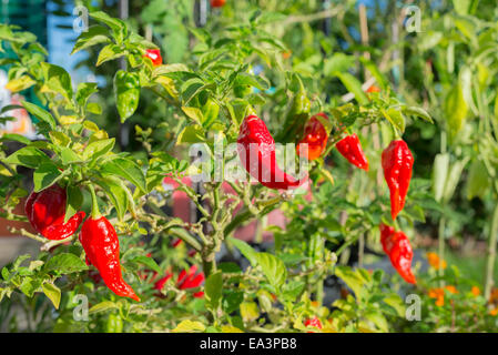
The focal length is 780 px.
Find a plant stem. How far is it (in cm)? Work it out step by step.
Pixel: (491, 254)
Opposite edges: (487, 298), (497, 204)
Apparent size = sqrt((497 - 487)^2 + (298 - 204)^2) = 95 px
Real size ≈ 13.1 cm
Distance = focal length * real size / apparent size = 780 * 13.1 / 95 = 107.6 cm
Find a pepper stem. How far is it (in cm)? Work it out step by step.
Pixel: (94, 203)
Opposite edges: (91, 185), (97, 219)
Apparent size = sqrt((97 - 91)^2 + (219 - 185)^2) = 35 px
Real size ≈ 2.4 cm
Distance = focal length * real size / apparent size = 780 * 2.4 / 35 = 53.5 cm
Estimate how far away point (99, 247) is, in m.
0.558
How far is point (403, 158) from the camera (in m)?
0.625
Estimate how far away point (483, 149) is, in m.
1.010
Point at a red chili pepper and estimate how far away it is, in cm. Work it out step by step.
Pixel: (105, 254)
Opposite edges: (89, 217), (124, 296)
Apparent size = sqrt((124 - 89)^2 + (296 - 217)^2) = 86 px
Real size ≈ 6.3 cm
Distance = focal length * real size / apparent size = 780 * 6.3 / 86 = 57.1 cm
